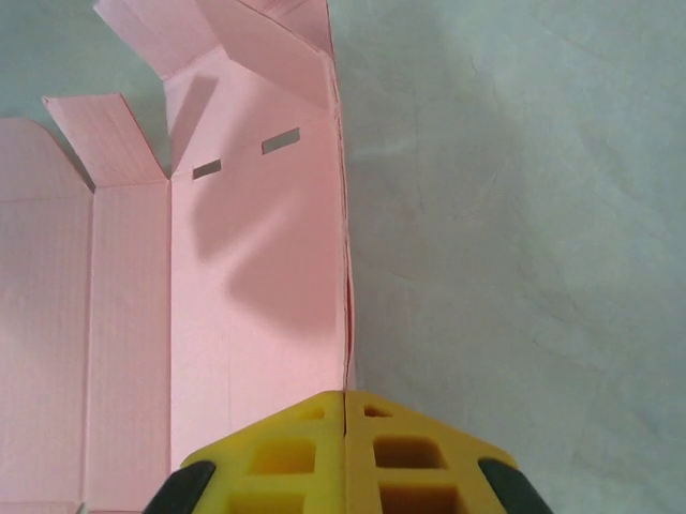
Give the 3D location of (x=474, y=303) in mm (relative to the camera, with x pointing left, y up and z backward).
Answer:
(-60, -20, -186)

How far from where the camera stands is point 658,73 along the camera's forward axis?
194 millimetres

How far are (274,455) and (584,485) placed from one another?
163mm

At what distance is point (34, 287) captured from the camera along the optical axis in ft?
0.650

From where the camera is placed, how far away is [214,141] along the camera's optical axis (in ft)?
0.607

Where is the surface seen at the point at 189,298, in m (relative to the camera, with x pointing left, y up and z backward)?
(0.065, -0.017, -0.182)

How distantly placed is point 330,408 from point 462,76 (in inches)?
7.00

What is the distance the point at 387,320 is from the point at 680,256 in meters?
0.131

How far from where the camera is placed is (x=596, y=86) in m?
0.196

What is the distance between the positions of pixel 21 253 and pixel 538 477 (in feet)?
0.836

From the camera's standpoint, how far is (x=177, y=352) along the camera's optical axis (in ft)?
0.597

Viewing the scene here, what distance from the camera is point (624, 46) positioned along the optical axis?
0.647 ft

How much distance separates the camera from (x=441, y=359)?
184 mm

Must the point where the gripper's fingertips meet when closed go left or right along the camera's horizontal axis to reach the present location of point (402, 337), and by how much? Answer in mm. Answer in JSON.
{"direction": "right", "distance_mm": 27}

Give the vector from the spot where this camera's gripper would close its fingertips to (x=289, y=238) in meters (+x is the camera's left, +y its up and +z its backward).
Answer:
(0.019, 0.043, -0.065)

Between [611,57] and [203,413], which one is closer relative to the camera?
[203,413]

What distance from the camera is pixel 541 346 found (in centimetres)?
18.2

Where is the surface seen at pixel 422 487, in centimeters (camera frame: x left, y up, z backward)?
(-1.2, -3.2, -5.8)

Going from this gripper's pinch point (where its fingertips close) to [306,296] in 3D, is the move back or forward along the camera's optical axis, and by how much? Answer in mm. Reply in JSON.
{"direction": "forward", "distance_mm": 57}

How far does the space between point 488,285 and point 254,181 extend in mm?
111

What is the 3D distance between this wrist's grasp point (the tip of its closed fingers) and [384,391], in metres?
0.096

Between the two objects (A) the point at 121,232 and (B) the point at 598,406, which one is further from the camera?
(A) the point at 121,232

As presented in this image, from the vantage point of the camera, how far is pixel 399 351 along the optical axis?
0.186 meters

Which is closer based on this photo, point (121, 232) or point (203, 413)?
point (203, 413)

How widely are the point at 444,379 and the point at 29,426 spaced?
0.188m
